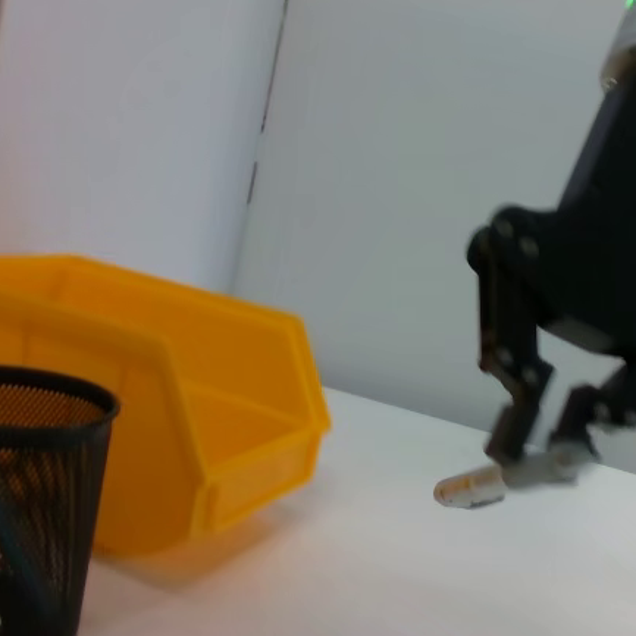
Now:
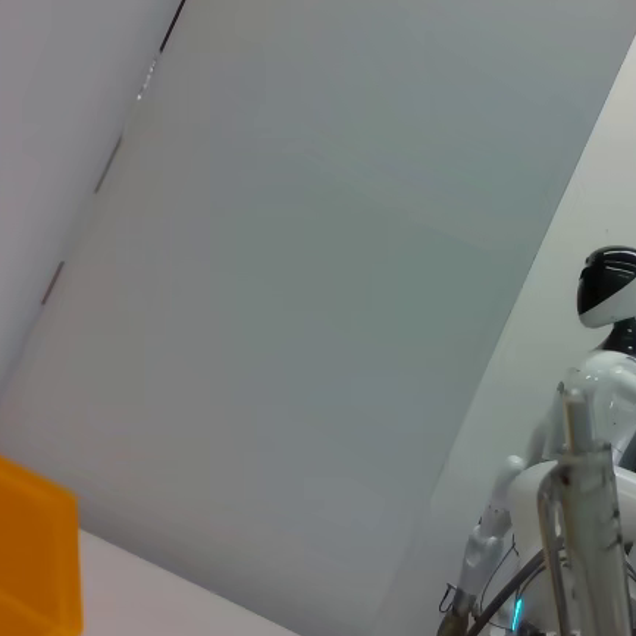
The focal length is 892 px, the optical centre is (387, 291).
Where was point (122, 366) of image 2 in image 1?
[325, 242]
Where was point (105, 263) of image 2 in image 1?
[290, 155]
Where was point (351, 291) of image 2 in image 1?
[515, 128]
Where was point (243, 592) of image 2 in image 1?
[472, 418]
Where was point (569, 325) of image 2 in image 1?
out of view
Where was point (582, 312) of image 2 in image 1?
out of view
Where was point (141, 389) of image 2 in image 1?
[346, 259]
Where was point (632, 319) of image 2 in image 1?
out of view
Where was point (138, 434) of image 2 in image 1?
[352, 298]
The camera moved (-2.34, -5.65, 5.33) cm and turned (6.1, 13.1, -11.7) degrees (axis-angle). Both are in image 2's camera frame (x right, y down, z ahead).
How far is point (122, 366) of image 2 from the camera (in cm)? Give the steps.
In image 1: (325, 242)
Lens distortion: small
With the camera's turn undone = (325, 242) rotated by (-6.1, -13.1, 11.7) degrees = (116, 303)
Parallax in y = 303 - 366 = -63 px
Pixels from centre = 303 - 291 = 12 px
Depth = (focal length × move down - pixels from centre × move ahead) / parallax = (892 × (-5.65) - 12 × 5.33) / (-63) = (-5039.8 - 63.96) / (-63) = -5103.76 / (-63) = 81.0 cm
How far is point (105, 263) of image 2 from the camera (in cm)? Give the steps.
In image 1: (290, 155)
Lens distortion: small
With the camera's turn undone = (290, 155) rotated by (-6.1, -13.1, 11.7) degrees = (100, 208)
Parallax in y = 208 - 263 = -55 px
Pixels from centre = 208 - 291 = -83 px
Depth = (focal length × move down - pixels from centre × move ahead) / parallax = (892 × (-5.65) - (-83) × 5.33) / (-55) = (-5039.8 - (-442.39)) / (-55) = -4597.41 / (-55) = 83.6 cm
